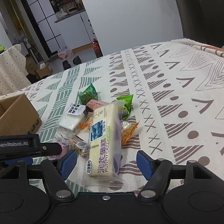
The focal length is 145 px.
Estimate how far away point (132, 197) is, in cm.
5.5
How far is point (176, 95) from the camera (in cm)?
25.8
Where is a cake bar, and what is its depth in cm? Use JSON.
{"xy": [102, 143], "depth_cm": 19.4}
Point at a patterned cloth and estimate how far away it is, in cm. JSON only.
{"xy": [189, 98], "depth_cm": 23.8}
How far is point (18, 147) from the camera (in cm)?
13.0
